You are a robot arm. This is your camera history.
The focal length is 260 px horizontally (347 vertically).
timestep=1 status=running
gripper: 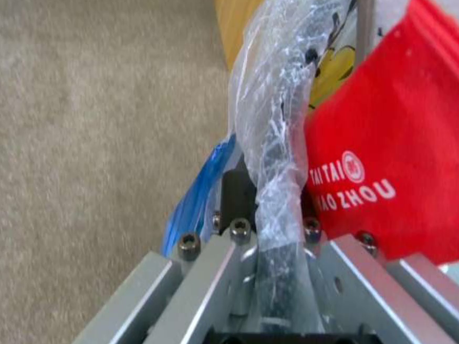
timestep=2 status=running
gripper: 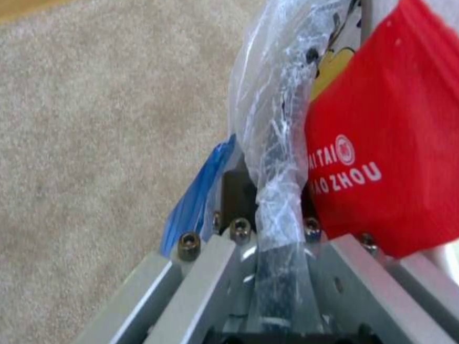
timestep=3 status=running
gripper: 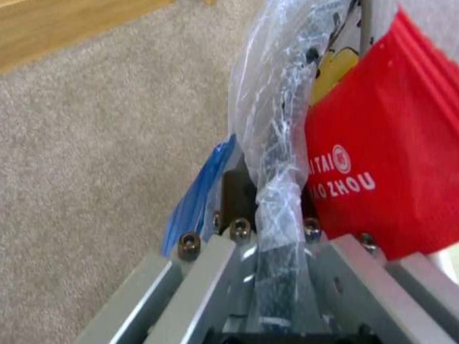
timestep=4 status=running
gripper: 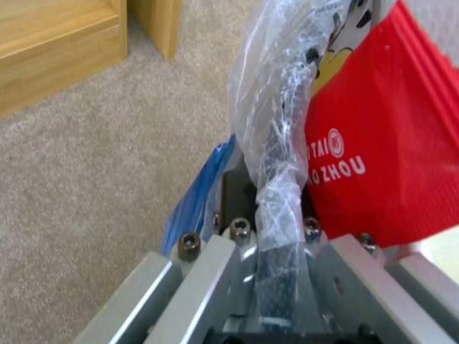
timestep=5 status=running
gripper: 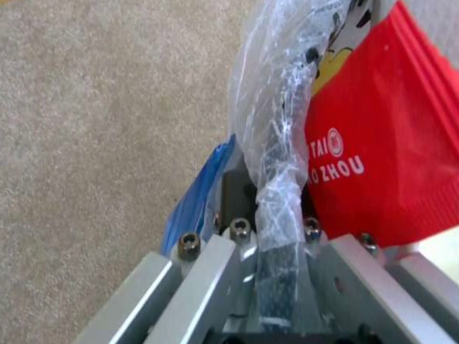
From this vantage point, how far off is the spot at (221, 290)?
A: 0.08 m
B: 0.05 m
A: 0.08 m
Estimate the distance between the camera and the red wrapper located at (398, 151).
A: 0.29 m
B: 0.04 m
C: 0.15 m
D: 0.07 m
D: 0.07 m
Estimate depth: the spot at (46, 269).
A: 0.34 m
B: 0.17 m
A: 0.34 m
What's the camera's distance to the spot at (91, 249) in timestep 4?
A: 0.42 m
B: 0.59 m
A: 0.42 m
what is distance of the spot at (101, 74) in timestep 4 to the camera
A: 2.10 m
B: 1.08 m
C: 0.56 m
C: 0.56 m
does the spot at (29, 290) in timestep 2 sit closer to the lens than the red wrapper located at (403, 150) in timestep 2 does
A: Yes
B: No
B: No
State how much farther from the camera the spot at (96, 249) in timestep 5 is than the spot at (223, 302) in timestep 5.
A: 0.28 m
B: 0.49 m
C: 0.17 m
A: 0.28 m
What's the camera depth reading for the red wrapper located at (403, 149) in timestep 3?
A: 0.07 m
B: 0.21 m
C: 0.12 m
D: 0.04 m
A: 0.07 m
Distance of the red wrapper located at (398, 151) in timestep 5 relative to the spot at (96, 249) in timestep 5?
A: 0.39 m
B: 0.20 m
A: 0.39 m
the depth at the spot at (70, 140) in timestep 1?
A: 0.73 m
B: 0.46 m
B: 0.46 m
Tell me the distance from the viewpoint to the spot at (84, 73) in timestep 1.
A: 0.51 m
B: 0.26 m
A: 0.51 m
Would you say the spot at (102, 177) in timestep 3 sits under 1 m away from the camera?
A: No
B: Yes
B: Yes
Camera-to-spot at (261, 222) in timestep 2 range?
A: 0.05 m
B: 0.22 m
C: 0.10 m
C: 0.10 m
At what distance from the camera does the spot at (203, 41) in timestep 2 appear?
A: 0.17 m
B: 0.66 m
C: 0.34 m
B: 0.66 m
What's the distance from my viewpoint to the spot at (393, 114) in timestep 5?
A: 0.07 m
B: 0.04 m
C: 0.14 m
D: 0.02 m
A: 0.07 m
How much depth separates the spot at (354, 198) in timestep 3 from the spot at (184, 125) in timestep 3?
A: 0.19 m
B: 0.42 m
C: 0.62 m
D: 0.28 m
B: 0.42 m
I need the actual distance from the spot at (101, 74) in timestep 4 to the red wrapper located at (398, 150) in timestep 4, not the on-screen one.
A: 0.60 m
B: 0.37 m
A: 0.60 m
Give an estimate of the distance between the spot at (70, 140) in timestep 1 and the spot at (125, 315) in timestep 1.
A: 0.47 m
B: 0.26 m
A: 0.47 m
